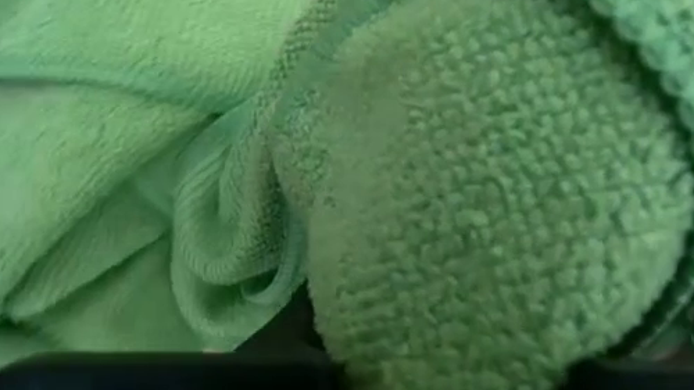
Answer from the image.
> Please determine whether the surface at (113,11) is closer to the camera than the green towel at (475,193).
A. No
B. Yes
A. No
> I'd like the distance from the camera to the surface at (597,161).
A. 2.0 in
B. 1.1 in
A. 2.0 in
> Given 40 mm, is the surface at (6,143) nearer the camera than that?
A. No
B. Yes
A. No
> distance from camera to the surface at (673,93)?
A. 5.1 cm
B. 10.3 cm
A. 5.1 cm
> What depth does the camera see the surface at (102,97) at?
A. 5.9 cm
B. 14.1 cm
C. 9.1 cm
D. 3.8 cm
C. 9.1 cm
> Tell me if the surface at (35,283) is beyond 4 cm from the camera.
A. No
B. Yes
B. Yes
